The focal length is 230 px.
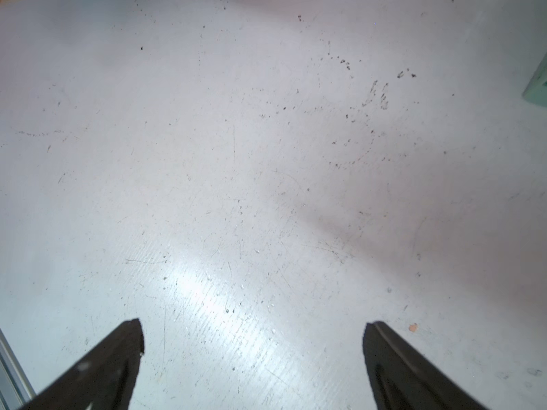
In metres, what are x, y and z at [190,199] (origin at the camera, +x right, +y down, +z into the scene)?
(-0.086, -0.005, 0.233)

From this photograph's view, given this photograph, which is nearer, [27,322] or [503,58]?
[503,58]

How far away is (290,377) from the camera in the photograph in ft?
0.610

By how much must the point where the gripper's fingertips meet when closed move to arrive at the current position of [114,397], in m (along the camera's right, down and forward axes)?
(-0.051, 0.013, -0.017)

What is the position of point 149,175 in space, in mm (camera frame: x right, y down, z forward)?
(-141, -31, 252)

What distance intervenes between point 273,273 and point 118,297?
18.1 cm

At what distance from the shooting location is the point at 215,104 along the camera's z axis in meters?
0.239

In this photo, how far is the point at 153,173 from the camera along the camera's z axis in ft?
0.821

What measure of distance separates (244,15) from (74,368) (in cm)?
29.4

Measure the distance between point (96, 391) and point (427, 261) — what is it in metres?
0.195

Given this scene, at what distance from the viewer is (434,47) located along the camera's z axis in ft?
0.619

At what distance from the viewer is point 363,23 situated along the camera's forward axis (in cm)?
20.7

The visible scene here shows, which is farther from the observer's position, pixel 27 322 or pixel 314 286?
pixel 27 322

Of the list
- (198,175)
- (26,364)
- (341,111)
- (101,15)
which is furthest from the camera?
(101,15)

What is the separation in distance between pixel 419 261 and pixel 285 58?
0.657ft

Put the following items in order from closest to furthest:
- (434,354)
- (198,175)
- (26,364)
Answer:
(434,354)
(198,175)
(26,364)

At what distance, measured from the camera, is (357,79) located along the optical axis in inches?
7.95

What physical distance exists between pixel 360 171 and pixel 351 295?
9.2 cm

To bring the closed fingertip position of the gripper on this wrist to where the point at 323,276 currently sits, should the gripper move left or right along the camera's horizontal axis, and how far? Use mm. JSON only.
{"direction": "right", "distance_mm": 45}

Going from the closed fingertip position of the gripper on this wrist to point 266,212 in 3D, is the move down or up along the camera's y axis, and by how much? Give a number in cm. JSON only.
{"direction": "up", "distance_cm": 4.4}

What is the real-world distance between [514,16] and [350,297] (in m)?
0.225

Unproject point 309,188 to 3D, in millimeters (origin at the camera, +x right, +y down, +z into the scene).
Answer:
(31, -13, 201)

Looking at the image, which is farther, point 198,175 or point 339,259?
point 198,175

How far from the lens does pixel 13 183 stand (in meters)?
0.323

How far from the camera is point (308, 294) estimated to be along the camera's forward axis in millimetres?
190

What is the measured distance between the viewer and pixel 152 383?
219 mm

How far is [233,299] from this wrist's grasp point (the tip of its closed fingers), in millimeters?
120
